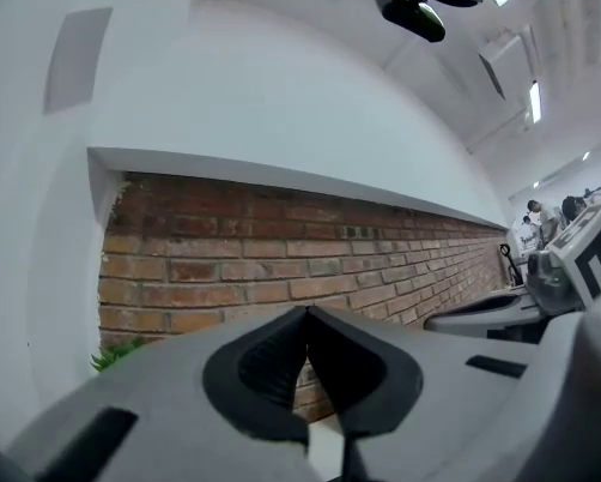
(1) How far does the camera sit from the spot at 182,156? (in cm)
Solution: Its depth is about 31.5 cm.
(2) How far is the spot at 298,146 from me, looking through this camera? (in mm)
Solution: Close to 437 mm.
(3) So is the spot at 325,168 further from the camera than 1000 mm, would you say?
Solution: No
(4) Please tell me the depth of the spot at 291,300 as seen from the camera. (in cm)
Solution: Somewhere near 48.4 cm.
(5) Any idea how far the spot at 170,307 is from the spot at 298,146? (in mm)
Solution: Looks like 503 mm.
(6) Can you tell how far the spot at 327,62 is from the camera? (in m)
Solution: Somewhere near 0.726 m.
